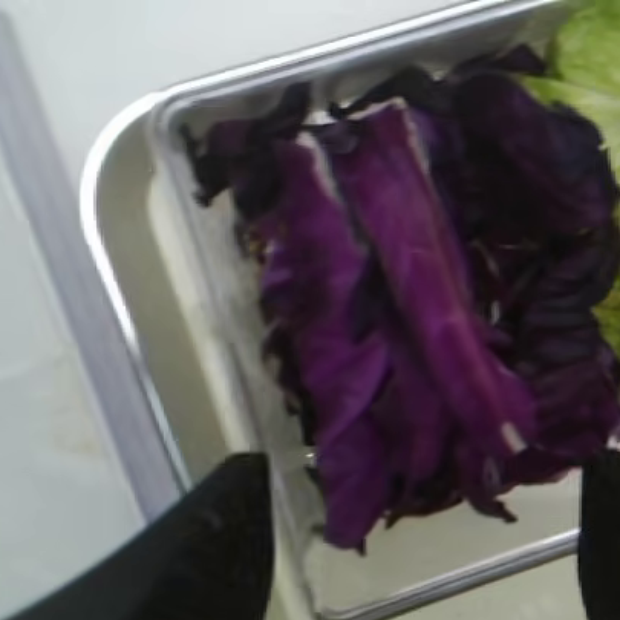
Q: Tell me the gap between the fingertips and the dark purple cabbage strips at pixel (421,322). A rough figure will do.
A: ~7cm
